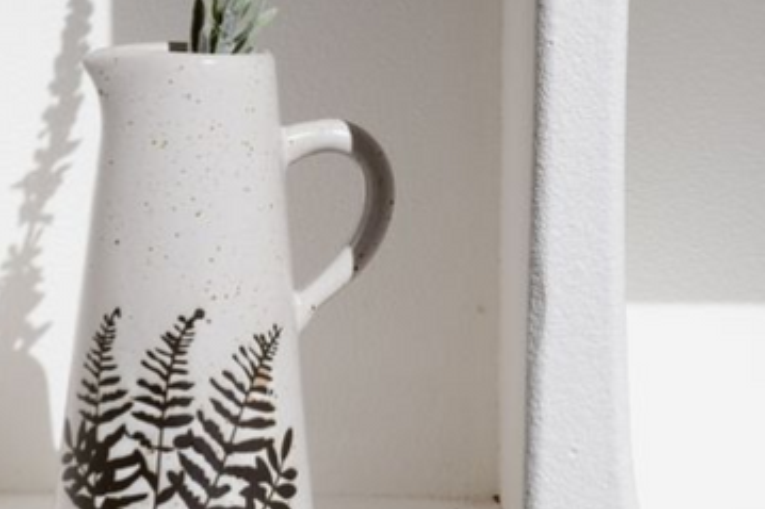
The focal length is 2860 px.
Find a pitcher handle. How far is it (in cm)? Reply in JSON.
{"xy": [371, 205], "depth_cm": 101.7}
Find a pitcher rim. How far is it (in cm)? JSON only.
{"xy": [171, 52], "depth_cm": 98.3}
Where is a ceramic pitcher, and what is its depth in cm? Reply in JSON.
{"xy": [192, 356], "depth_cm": 96.7}
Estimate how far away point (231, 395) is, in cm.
97.1
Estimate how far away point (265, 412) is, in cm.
97.7
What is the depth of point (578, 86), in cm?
92.7
